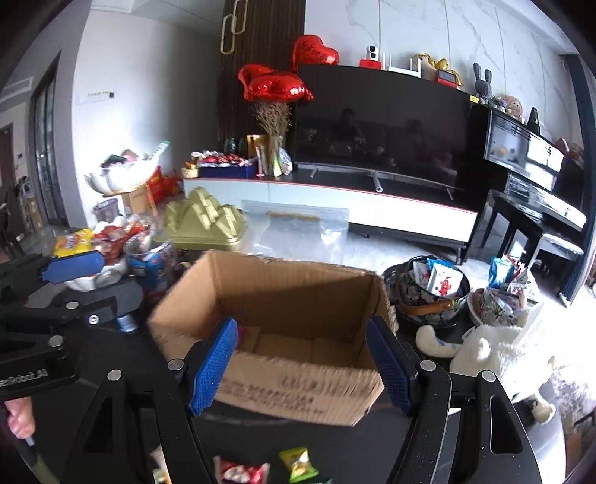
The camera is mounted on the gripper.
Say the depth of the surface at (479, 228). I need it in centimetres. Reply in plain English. It's about 112.3 cm away.
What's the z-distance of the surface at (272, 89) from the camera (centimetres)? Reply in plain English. It's about 100.8 cm away.
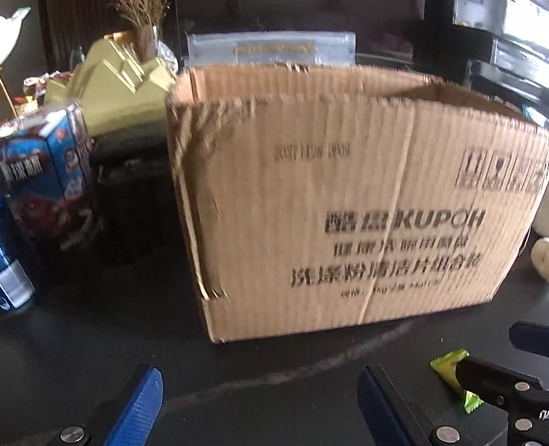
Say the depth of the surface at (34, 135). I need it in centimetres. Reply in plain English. It's about 20.7 cm away.
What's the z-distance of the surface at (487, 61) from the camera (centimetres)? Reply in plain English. It's about 105.3 cm away.
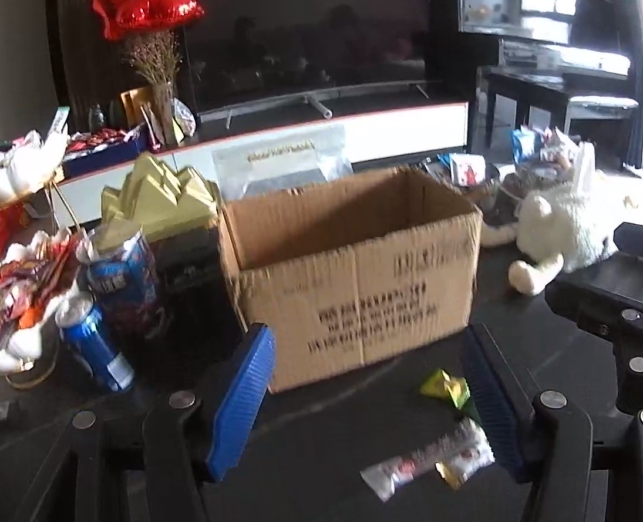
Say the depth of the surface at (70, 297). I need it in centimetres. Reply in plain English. It's about 33.7 cm away.
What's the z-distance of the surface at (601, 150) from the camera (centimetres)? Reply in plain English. It's about 174.5 cm away.
